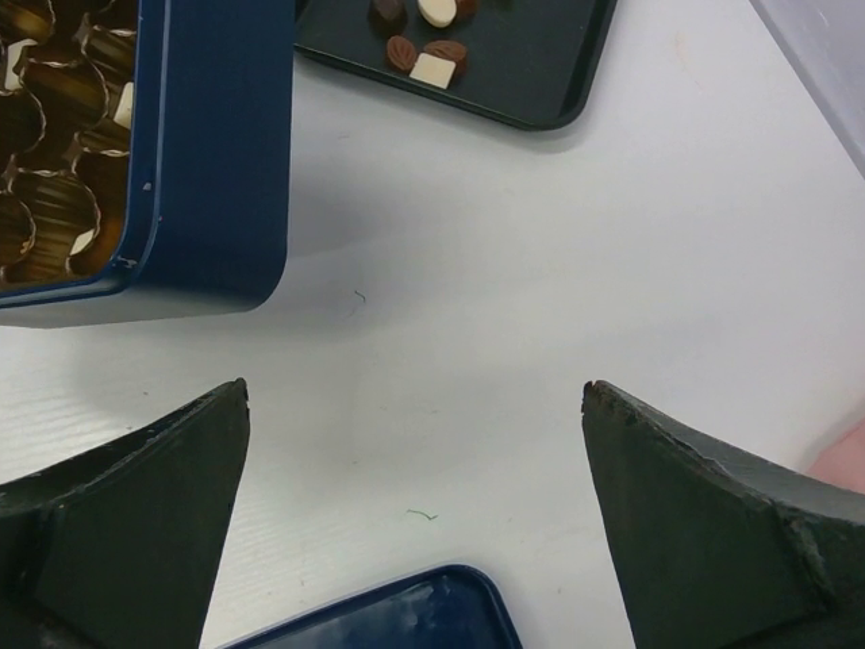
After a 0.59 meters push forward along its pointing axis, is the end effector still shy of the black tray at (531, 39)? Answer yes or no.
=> no
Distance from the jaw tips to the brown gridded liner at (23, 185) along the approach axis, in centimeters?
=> about 13.3 centimeters
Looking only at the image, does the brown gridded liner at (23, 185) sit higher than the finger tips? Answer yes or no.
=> yes
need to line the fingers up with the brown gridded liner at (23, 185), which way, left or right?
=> left
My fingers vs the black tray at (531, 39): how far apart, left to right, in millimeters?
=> right: 89 millimeters
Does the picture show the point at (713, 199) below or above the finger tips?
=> above
